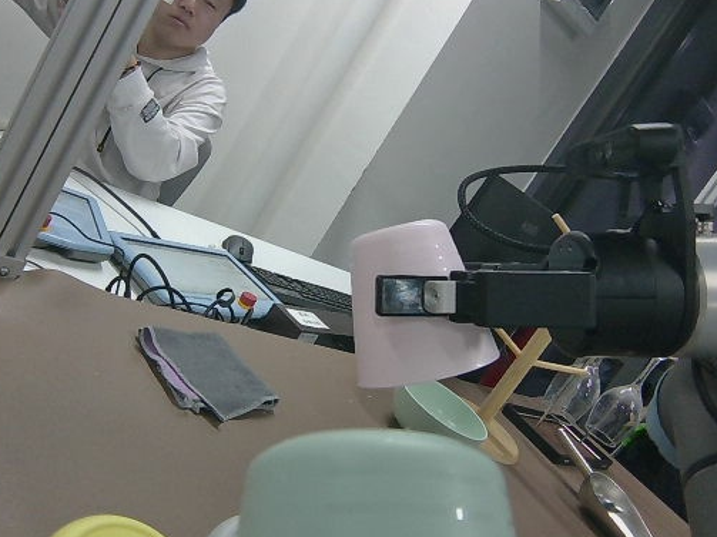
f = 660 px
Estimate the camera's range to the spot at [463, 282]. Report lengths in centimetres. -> 33.6 centimetres
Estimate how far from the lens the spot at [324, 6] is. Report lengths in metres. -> 2.773 metres
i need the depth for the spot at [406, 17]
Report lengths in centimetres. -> 254.6 centimetres
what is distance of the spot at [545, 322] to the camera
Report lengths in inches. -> 12.8 inches
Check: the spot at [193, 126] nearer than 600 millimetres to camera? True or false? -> false
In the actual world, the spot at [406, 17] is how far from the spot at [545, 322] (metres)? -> 2.437 metres
